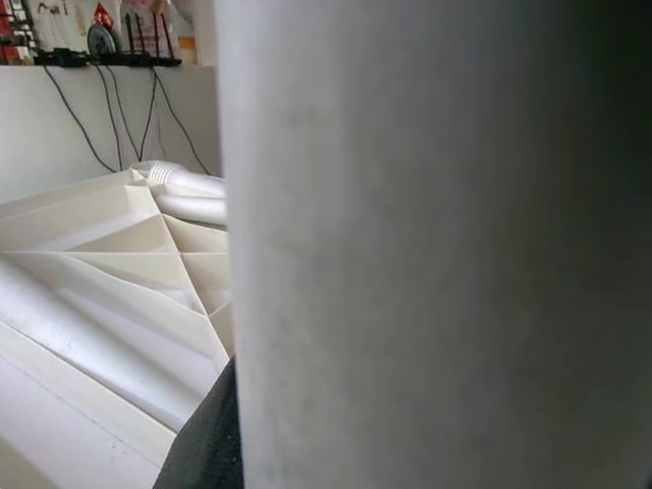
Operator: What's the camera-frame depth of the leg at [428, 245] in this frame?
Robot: 5.6 cm, roughly.
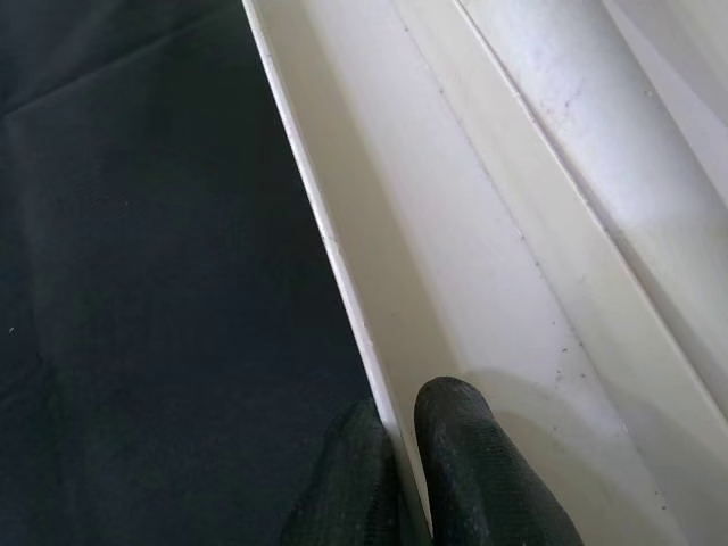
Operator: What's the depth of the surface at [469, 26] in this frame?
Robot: 14.8 cm, roughly.
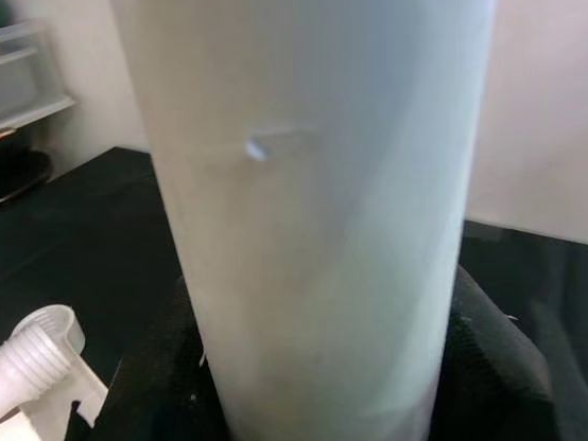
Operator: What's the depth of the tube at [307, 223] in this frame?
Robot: 5.2 cm, roughly.
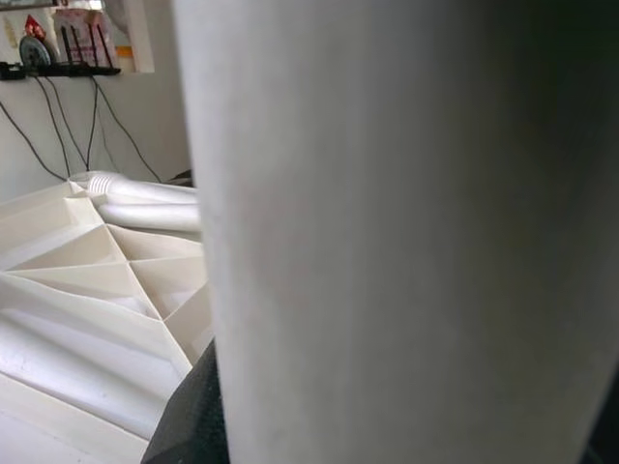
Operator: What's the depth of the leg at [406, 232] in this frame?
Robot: 4.8 cm, roughly.
